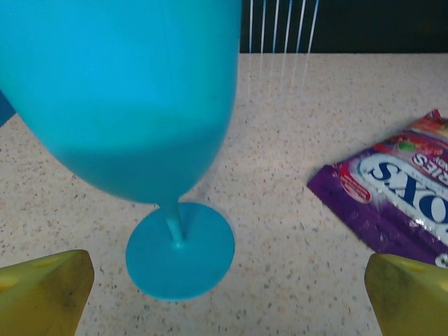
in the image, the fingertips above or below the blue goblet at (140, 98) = Below.
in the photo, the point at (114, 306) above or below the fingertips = Below.
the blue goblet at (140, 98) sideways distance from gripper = Left by 0.9 inches.
